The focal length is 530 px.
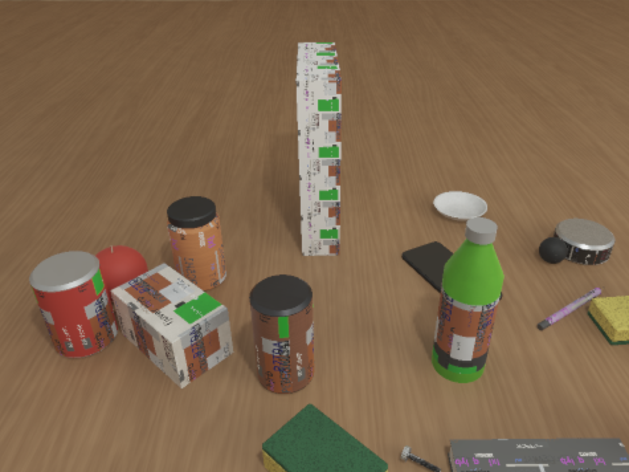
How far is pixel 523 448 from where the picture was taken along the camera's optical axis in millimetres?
513

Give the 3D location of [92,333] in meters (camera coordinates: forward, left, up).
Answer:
(0.640, 0.261, -0.114)

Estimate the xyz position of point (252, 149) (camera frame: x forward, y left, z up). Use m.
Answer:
(1.146, 0.134, 0.188)

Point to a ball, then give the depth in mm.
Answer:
(552, 249), 766 mm

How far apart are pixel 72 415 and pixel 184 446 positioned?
134 millimetres

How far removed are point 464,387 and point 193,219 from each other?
15.18 inches

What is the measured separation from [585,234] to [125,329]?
26.24 inches

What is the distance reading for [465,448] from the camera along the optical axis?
515mm

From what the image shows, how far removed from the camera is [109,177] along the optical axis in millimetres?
1047

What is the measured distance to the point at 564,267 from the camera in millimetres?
782

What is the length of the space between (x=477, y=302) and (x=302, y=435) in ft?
0.71

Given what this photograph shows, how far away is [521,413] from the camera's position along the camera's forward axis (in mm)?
573

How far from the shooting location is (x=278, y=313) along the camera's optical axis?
1.754 ft

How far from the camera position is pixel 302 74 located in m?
0.68

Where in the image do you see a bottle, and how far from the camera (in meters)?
(468, 305), 0.546 meters

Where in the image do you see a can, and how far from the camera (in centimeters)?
(585, 240), 77.7 centimeters

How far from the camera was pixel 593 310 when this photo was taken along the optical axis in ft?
2.23
